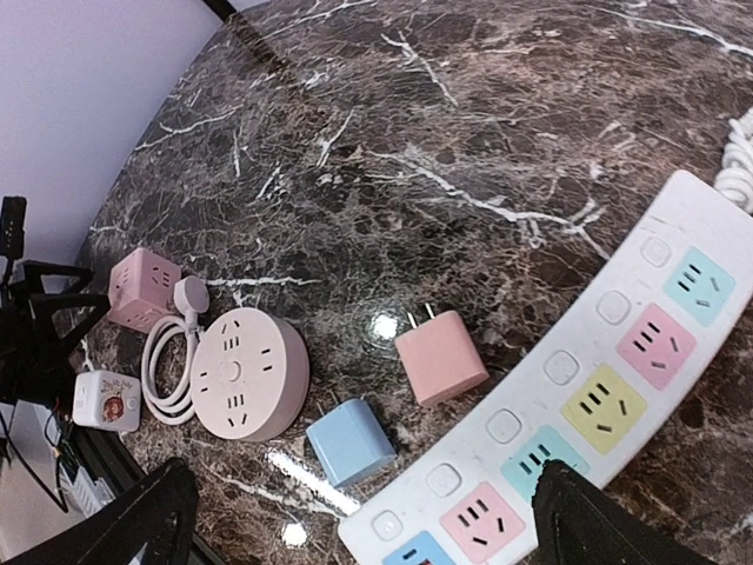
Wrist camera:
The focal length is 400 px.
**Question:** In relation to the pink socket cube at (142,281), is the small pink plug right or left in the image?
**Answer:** right

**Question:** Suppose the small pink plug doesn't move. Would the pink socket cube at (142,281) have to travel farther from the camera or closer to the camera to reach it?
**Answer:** closer

